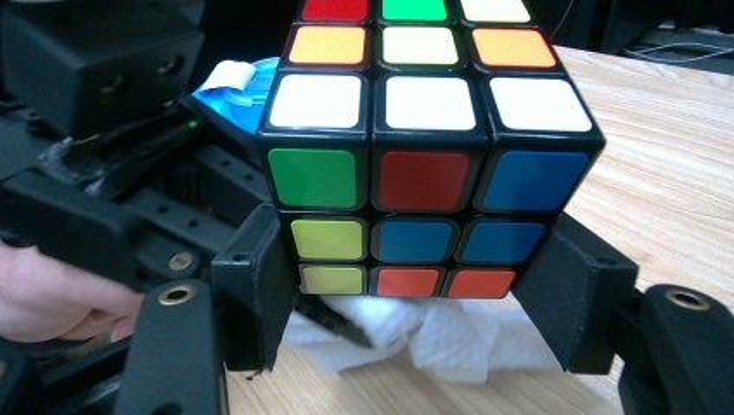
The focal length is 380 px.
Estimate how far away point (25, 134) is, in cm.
11.3
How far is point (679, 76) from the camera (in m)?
0.35
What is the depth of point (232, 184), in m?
0.13
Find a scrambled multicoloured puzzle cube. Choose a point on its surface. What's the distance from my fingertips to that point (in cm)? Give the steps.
Where the fingertips would meet: at (396, 229), depth ≈ 11.2 cm
Scrambled multicoloured puzzle cube: at (431, 140), depth ≈ 5.5 cm
Forward = object depth - fingertip depth = 5.5 - 11.2 = -5.7 cm
Right of the fingertips ≈ 0.1 cm
Down from the fingertips ≈ -1.6 cm
Straight-line distance = √(forward² + right² + down²) = √((-5.7)² + 0.1² + (-1.6)²) = 5.9 cm
